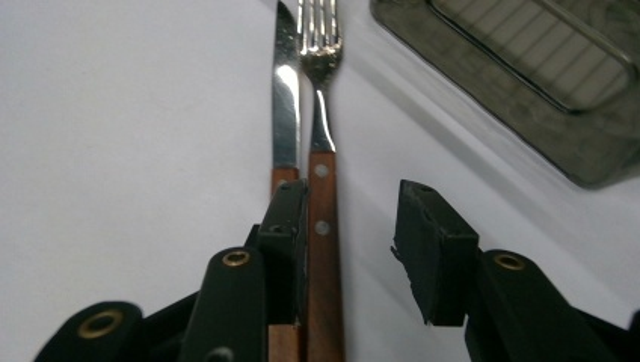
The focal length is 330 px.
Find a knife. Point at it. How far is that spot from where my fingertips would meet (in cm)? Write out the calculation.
Where the fingertips would meet: at (345, 200), depth ≈ 11.2 cm
Knife: at (286, 86), depth ≈ 17.5 cm
Ahead = object depth - fingertip depth = 17.5 - 11.2 = 6.3 cm
Right of the fingertips ≈ -2.7 cm
Down from the fingertips ≈ -5.7 cm
Straight-line distance = √(ahead² + right² + down²) = √(6.3² + (-2.7)² + (-5.7)²) = 8.9 cm
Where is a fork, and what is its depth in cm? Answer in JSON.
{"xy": [319, 30], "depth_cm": 18.5}
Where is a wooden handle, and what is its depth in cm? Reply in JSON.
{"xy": [325, 334], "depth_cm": 12.6}
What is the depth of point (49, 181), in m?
0.167
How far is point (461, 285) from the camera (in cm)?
7.1
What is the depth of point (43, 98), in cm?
18.3
